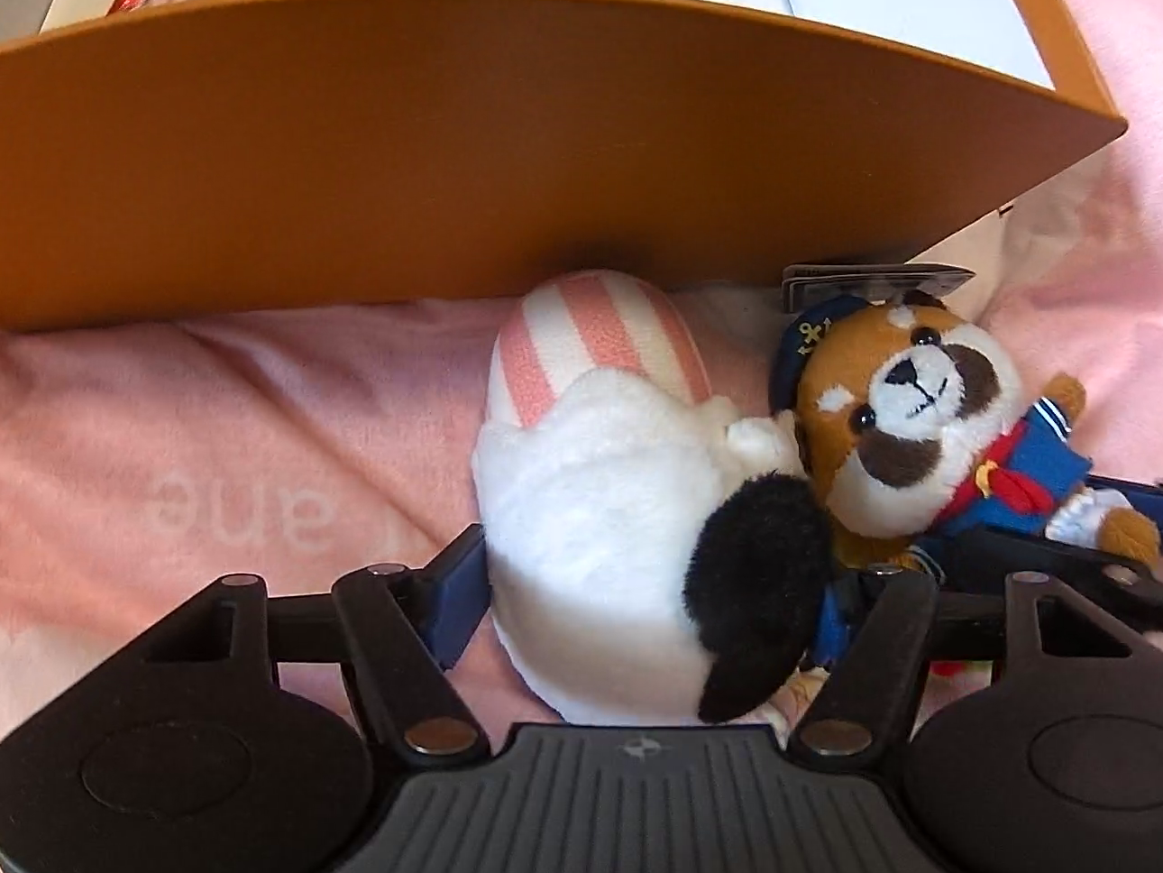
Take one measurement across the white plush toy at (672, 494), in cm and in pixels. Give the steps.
True size ≈ 6.2 cm
Edges: (483, 521), (803, 476)
Apparent size = √((803 - 483)² + (521 - 476)²) = 323 px
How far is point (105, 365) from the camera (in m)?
0.13
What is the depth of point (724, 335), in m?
0.20
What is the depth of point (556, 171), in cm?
12.0
